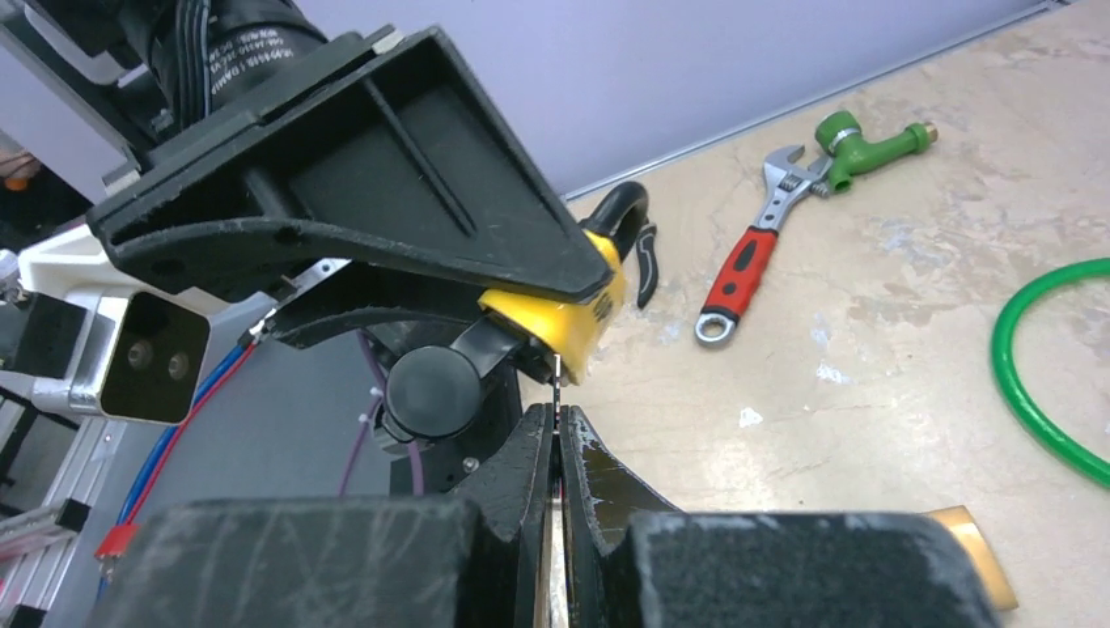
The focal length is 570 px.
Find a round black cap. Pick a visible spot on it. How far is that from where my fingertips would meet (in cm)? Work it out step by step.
Where the fingertips would meet: pixel (558, 422), depth: about 14.8 cm
Round black cap: pixel (433, 386), depth: about 13.2 cm
Ahead = object depth - fingertip depth = 13.2 - 14.8 = -1.6 cm
Right of the fingertips: about -2.9 cm
Down from the fingertips: about -1.1 cm
Straight-line distance = sqrt(ahead^2 + right^2 + down^2) = sqrt((-1.6)^2 + (-2.9)^2 + (-1.1)^2) = 3.5 cm
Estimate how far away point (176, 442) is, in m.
0.635
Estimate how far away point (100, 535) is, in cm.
58.1
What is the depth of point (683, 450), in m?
0.435
